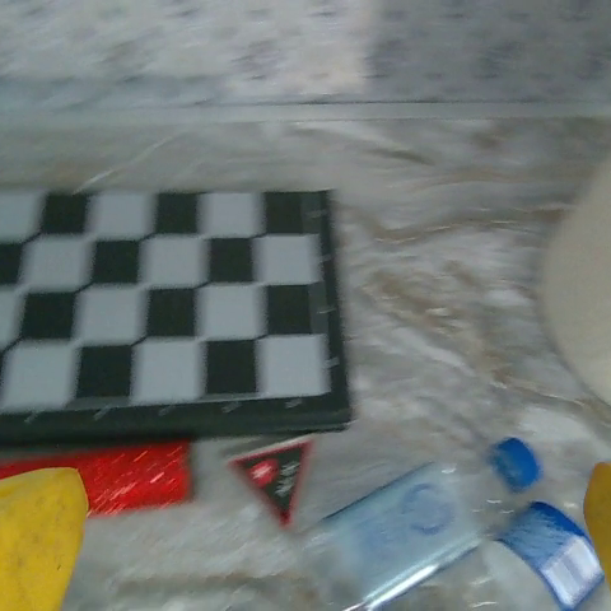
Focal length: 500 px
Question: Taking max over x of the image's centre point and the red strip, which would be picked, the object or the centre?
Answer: The centre

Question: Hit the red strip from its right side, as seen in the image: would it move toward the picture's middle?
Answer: No

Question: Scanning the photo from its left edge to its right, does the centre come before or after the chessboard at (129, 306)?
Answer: After

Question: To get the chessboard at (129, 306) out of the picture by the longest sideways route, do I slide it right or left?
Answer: Right

